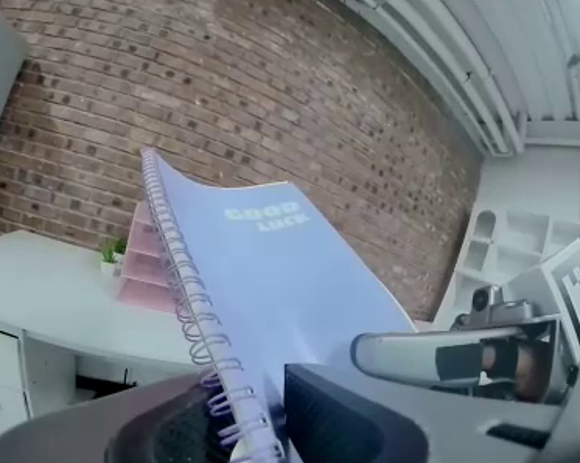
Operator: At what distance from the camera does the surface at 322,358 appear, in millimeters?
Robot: ~127 millimeters
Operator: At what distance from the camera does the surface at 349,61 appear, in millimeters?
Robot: ~1221 millimeters
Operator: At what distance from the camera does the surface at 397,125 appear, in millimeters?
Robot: ~1475 millimeters
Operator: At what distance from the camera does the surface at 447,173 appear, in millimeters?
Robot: ~1859 millimeters
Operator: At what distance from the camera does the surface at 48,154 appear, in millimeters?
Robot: ~630 millimeters
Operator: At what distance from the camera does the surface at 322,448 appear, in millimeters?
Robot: ~67 millimeters
